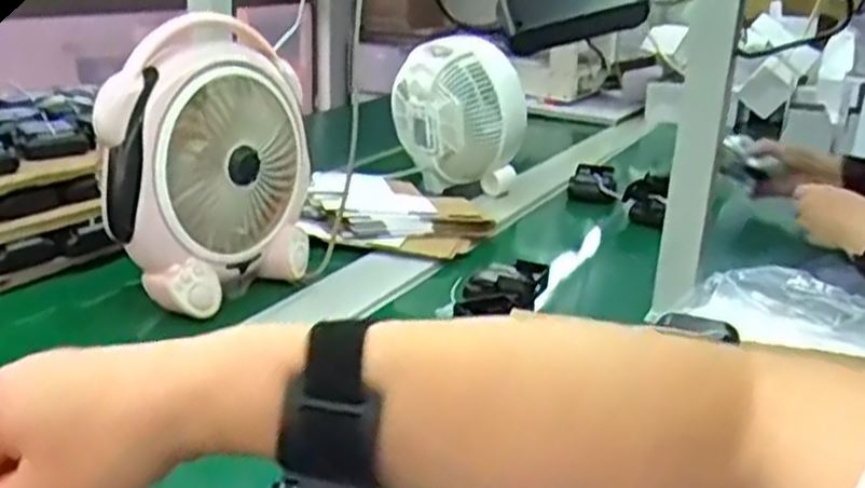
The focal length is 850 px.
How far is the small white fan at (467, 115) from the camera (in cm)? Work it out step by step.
Edge pixels: (459, 35), (459, 186)
Actual size ≈ 23.0 cm
Apparent size = 186 - 35 = 151 px
Depth = focal length · actual size / apparent size = 850 · 23.0 / 151 = 129.5 cm
